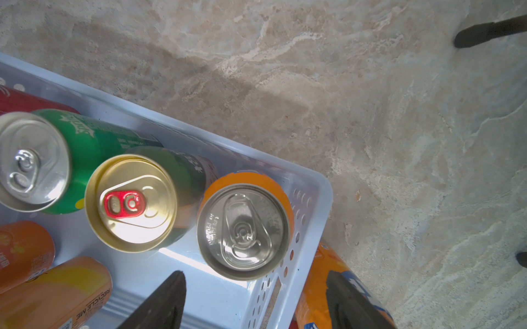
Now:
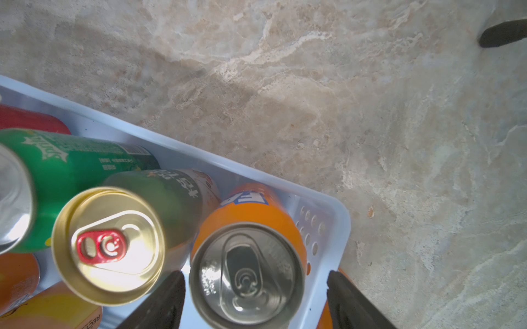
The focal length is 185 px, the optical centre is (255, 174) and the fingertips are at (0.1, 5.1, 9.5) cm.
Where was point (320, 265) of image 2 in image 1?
[307, 232]
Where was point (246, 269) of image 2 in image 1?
[243, 222]
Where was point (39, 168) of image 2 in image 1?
[74, 140]
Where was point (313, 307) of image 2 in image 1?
[300, 268]
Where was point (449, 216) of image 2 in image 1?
[429, 200]
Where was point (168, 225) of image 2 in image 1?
[179, 188]
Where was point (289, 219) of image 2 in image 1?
[280, 188]
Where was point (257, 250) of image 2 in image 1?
[252, 208]
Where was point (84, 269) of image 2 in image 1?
[109, 223]
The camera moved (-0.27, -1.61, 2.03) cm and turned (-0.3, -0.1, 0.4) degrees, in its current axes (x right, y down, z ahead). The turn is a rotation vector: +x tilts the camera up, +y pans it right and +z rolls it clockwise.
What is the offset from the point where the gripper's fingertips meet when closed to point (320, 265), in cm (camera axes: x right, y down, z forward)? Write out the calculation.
In image 1: (307, 232)
Lens distortion: small
Without the rotation = (307, 232) rotated by (0.3, 0.1, -0.4) degrees = (308, 231)
Disparity in y = 231 - 265 = -34 px
Pixels from centre = 231 - 174 = 57 px
Depth = (focal length * move down - pixels from centre * move ahead) / disparity = (185 * (-1.61) - 57 * 2.03) / (-34) = (-297.85 - 115.71) / (-34) = -413.56 / (-34) = 12.2 cm
Right of the camera ≈ 4.3 cm
Down from the camera ≈ 5.6 cm
From the fingertips = (right, down, depth) - fingertips = (4.3, 5.6, 12.2) - (0.1, 5.1, 9.5) = (4.2, 0.5, 2.7) cm
Is that point where the fingertips would close? no
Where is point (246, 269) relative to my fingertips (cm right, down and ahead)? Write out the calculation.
In image 1: (243, 222)
Lens distortion: small
Without the rotation = (243, 222) rotated by (0.3, 0.1, -0.4) degrees = (244, 221)
Disparity in y = 221 - 269 = -48 px
Pixels from centre = 221 - 174 = 47 px
Depth = (focal length * move down - pixels from centre * move ahead) / disparity = (185 * (-1.61) - 47 * 2.03) / (-48) = (-297.85 - 95.41) / (-48) = -393.26 / (-48) = 8.2 cm
Right of the camera ≈ -0.4 cm
Down from the camera ≈ 3.9 cm
From the fingertips = (right, down, depth) - fingertips = (-0.4, 3.9, 8.2) - (0.1, 5.1, 9.5) = (-0.5, -1.2, -1.3) cm
Is that point where the fingertips would close? maybe
